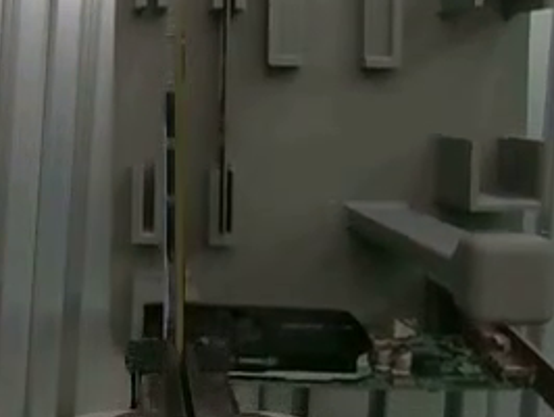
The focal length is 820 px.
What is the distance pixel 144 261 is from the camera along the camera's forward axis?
0.395 metres

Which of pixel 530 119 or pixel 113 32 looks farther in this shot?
pixel 530 119

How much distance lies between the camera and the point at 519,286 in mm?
289

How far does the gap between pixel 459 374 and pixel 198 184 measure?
0.458ft

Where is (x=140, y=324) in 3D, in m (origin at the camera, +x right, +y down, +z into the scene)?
(-0.062, 0.052, 0.374)

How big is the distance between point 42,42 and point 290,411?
0.736 ft

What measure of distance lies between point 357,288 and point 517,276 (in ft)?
0.453

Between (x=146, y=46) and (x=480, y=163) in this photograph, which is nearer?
(x=146, y=46)

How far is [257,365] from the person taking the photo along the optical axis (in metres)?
0.342

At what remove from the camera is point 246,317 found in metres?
0.376

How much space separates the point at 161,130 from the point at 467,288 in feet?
0.545

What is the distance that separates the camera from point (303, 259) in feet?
1.351

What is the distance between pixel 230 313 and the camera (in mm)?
376

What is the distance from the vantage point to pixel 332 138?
408 mm

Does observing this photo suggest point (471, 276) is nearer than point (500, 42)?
Yes

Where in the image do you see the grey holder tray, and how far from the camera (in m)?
(330, 121), 0.406 m

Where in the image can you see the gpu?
(180, 207)

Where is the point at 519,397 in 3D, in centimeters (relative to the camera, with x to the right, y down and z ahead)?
(12.2, 9.5, 46.2)

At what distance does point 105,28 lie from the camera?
0.387 metres
